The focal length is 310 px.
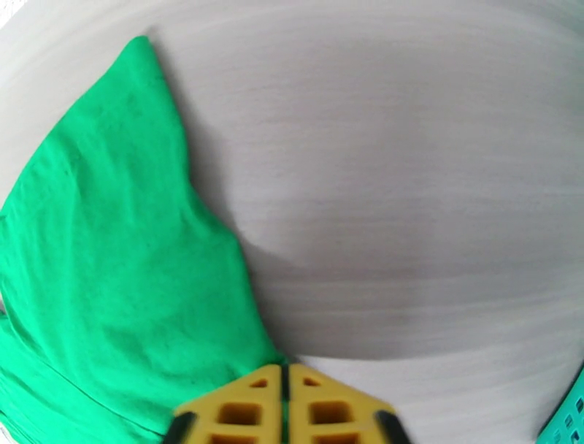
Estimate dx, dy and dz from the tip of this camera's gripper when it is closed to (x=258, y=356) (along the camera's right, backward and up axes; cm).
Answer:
(-1.3, -0.6, 0.5)

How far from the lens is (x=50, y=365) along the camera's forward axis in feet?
0.413

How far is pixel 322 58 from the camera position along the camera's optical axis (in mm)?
82

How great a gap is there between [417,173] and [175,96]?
82 mm

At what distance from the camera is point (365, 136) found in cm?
8.5

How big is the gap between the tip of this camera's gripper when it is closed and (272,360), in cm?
1.1

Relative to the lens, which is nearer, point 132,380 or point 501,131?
point 501,131

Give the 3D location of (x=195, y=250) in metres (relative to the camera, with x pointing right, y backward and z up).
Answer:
(-0.031, -0.095, -0.008)

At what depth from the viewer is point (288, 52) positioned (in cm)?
8.4

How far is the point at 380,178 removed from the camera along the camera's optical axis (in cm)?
8.6

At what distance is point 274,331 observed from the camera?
10.0 cm

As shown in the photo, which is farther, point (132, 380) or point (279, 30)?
point (132, 380)

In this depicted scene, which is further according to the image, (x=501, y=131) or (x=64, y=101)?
(x=64, y=101)

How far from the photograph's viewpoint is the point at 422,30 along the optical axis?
0.246 ft

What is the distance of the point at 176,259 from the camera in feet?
0.316

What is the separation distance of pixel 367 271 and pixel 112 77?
0.380 feet

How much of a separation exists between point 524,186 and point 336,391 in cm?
8.6

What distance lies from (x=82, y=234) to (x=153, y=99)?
0.061 meters

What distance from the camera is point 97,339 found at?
10.9 centimetres

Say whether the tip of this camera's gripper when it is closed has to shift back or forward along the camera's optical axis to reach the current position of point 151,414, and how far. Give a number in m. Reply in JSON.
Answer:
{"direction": "forward", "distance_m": 0.021}

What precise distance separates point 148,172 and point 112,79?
0.143ft

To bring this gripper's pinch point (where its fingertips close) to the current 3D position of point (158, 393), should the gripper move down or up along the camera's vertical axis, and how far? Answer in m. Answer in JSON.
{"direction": "down", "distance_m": 0.024}

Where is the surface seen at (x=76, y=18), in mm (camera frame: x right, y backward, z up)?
(-109, -93, 105)

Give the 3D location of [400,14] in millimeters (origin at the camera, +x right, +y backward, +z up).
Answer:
(35, -75, 67)

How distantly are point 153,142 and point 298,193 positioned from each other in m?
0.051
